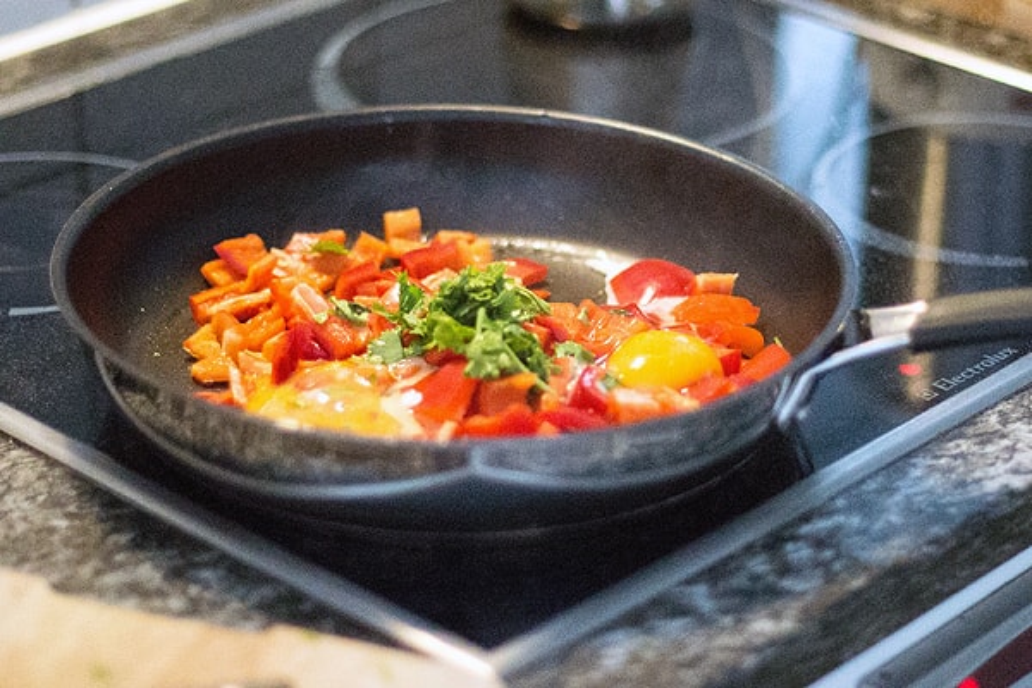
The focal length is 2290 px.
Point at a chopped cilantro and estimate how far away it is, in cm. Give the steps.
Location: (470, 324)
Edges: (382, 312), (537, 339)
Span in pixels = sqrt((537 - 382)**2 + (339 - 312)**2) = 157 px
True span ~ 5.3 cm
Distance = focal length * true span / span in pixels = 2290 * 5.3 / 157 = 77.3 cm
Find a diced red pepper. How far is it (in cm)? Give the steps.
Location: (651, 281)
Edges: (609, 286), (694, 276)
Span in pixels = sqrt((694 - 609)**2 + (286 - 276)**2) = 86 px
True span ~ 3.2 cm
Distance = focal length * true span / span in pixels = 2290 * 3.2 / 86 = 85.2 cm
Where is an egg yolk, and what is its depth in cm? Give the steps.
Location: (663, 360)
Edges: (606, 362), (719, 360)
Span in pixels = sqrt((719 - 606)**2 + (362 - 360)**2) = 113 px
True span ~ 3.8 cm
Distance = focal length * true span / span in pixels = 2290 * 3.8 / 113 = 77.0 cm
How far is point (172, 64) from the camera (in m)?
1.066
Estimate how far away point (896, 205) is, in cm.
95.1
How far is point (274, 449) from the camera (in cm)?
68.1
